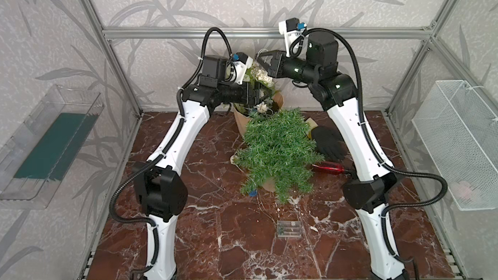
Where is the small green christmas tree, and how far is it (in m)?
(279, 155), 0.759 m
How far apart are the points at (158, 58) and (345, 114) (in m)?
0.793
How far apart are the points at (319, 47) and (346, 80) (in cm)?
9.8
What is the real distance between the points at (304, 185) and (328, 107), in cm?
34.9
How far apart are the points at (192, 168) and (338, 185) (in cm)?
56.2
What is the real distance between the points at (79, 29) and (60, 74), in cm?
17.8
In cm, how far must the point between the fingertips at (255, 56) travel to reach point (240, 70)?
6.6
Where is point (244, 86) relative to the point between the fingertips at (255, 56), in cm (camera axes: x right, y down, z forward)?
-3.3, 8.0, 2.2
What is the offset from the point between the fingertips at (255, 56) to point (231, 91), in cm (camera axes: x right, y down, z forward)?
-6.8, 9.7, 0.7
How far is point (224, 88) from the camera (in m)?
0.739
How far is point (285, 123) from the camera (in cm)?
74.8
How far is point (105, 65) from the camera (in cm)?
102.0
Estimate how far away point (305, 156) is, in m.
0.771
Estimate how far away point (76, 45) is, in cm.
86.2
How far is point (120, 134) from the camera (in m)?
1.144
